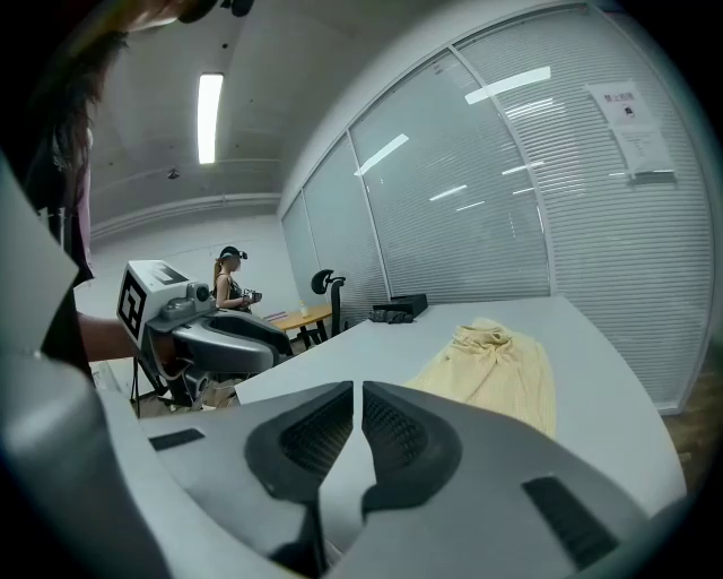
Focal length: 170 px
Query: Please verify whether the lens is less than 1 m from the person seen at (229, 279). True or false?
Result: false
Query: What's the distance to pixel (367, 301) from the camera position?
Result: 160.9 cm
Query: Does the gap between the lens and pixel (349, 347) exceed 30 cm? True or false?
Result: true
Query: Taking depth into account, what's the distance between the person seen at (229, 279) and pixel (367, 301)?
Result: 137.5 cm
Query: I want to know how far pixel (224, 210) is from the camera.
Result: 234.9 cm
